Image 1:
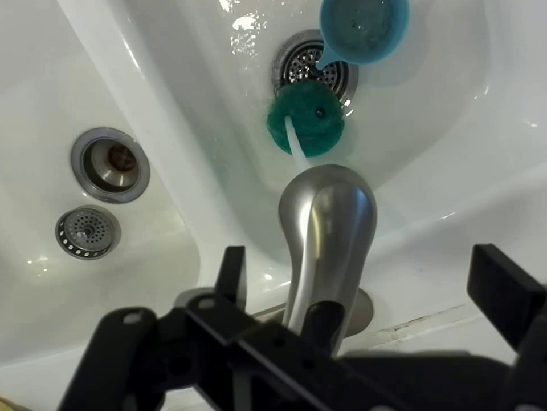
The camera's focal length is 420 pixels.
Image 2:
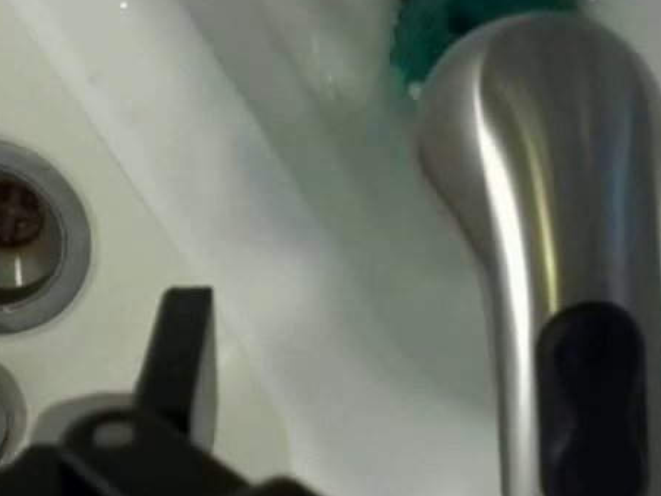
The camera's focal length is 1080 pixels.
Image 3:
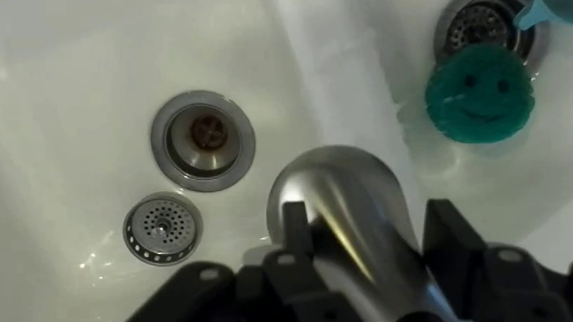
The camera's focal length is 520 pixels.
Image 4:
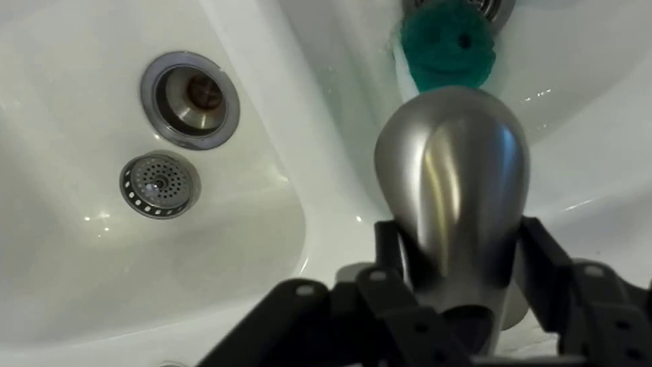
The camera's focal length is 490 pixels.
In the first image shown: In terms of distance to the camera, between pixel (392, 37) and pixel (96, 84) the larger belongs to pixel (96, 84).
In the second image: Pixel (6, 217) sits 59.4cm from the camera.
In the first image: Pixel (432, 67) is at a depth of 53.1cm.
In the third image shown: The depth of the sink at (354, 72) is 36.4cm.
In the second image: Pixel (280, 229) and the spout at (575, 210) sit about 21.7cm from each other.
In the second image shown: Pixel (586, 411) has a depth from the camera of 19.9cm.
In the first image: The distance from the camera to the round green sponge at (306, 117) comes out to 53.8cm.
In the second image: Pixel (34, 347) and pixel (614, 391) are 46.6cm apart.
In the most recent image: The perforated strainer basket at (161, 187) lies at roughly 60.2cm from the camera.
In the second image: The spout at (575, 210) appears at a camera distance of 20.7cm.
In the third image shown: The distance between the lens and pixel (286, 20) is 35.8cm.
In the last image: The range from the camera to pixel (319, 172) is 39.9cm.
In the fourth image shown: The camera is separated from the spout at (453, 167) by 14.7cm.
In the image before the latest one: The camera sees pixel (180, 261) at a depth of 57.1cm.
